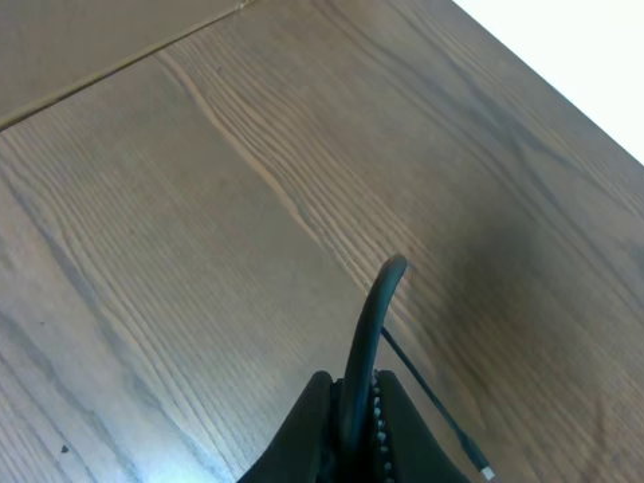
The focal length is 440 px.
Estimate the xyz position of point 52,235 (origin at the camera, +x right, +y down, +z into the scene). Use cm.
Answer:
(-24.6, -0.6, 41.7)

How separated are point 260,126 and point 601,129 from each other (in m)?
0.394

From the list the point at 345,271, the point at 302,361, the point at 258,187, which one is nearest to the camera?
the point at 302,361

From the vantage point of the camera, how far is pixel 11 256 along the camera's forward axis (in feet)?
1.341

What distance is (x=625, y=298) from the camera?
412 millimetres

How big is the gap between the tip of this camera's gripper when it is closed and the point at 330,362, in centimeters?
29.6

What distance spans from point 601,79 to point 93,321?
1.853 feet

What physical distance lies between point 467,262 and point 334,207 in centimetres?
14.2

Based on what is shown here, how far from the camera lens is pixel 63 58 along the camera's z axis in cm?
49.0

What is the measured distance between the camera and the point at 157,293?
400 mm

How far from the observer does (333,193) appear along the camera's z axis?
0.443 meters

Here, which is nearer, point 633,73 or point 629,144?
point 633,73

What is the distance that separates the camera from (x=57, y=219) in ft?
1.387

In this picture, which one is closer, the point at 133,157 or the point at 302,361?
the point at 302,361

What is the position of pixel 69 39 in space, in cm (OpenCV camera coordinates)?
(-27.8, -22.3, 50.0)

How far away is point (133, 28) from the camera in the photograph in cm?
51.0

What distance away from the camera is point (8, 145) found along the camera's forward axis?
44.9cm

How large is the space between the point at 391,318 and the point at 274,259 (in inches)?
4.79

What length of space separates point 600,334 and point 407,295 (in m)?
0.192

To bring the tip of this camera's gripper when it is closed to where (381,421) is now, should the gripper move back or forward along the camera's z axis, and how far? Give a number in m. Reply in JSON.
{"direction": "back", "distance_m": 0.022}

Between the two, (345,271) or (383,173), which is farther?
(383,173)

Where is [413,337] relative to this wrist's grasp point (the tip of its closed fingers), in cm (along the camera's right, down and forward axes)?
(7.8, 5.4, 29.7)

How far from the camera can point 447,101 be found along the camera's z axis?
492mm

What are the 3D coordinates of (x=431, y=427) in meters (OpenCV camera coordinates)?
(0.094, 0.159, 0.365)

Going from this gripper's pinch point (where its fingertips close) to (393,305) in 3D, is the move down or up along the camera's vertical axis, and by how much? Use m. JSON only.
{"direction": "down", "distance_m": 0.025}

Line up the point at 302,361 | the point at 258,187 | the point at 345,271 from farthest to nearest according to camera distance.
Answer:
the point at 258,187
the point at 345,271
the point at 302,361

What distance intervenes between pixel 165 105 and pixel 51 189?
13.9 centimetres
